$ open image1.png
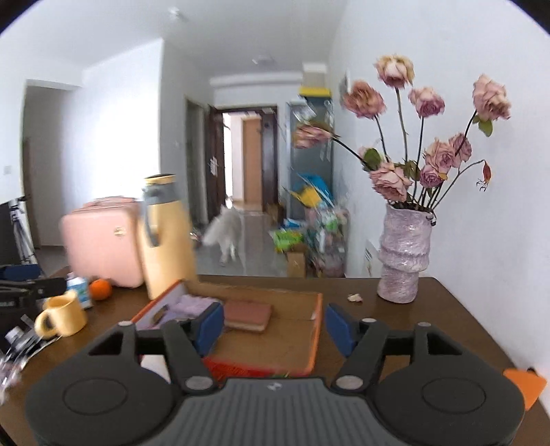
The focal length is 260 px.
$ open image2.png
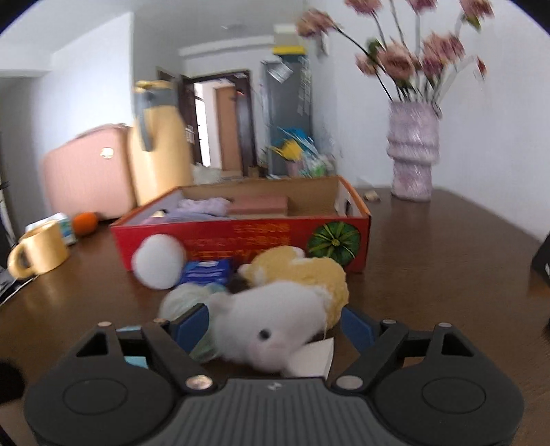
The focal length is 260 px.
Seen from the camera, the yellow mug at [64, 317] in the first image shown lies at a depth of 41.3 centimetres.
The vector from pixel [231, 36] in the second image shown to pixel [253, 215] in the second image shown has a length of 451.1 centimetres.
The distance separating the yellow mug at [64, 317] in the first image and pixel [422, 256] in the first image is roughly 84.5 centimetres.
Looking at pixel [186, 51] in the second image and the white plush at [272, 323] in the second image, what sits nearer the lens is the white plush at [272, 323] in the second image.
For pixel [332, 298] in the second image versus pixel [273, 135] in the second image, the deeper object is pixel [273, 135] in the second image.
